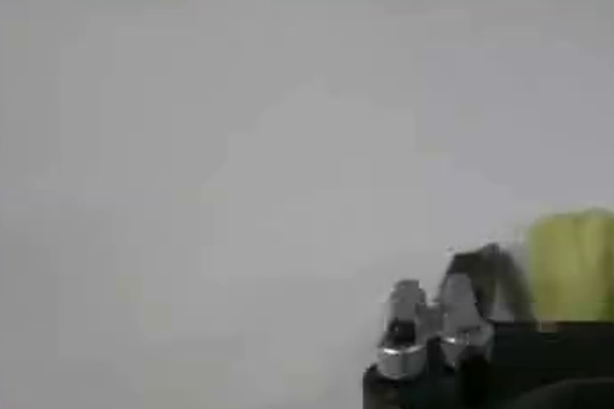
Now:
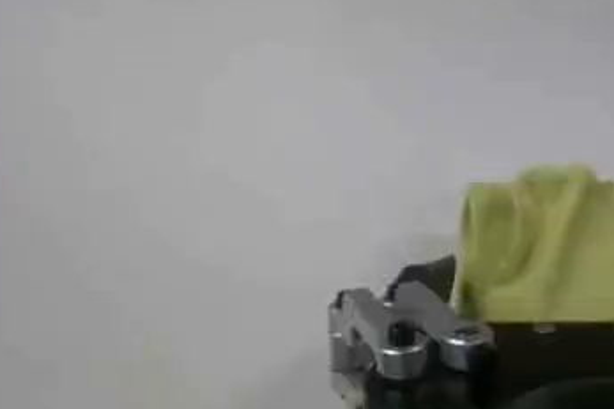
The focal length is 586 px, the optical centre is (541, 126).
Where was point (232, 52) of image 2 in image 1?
[186, 195]
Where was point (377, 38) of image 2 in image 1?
[396, 129]
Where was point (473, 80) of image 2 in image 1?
[548, 199]
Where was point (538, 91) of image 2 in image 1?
out of view
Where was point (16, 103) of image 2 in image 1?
out of view
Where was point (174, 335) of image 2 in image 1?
out of view
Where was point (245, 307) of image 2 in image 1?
out of view
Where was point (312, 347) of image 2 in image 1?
out of view
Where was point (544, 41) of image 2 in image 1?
out of view
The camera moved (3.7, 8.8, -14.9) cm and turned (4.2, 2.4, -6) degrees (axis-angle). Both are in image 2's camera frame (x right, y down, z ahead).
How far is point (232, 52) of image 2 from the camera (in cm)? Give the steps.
Same point in image 1: (186, 195)
Lens distortion: small
Without the rotation = (186, 195) rotated by (-4.2, -2.4, 6) degrees = (140, 201)
Parallax in y = 201 - 52 = 149 px
Pixels from centre = 201 - 126 = 75 px
Depth = (focal length * move down - pixels from centre * move ahead) / parallax = (586 * 8.8 - 75 * (-14.9)) / 149 = (5156.8 - (-1117.5)) / 149 = 6274.3 / 149 = 42.1 cm
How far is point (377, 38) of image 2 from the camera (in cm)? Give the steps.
Same point in image 1: (396, 129)
Lens distortion: small
Without the rotation = (396, 129) rotated by (-4.2, -2.4, 6) degrees = (368, 156)
Parallax in y = 156 - 38 = 118 px
Pixels from centre = 156 - 126 = 30 px
Depth = (focal length * move down - pixels from centre * move ahead) / parallax = (586 * 8.8 - 30 * (-14.9)) / 118 = (5156.8 - (-447)) / 118 = 5603.8 / 118 = 47.5 cm
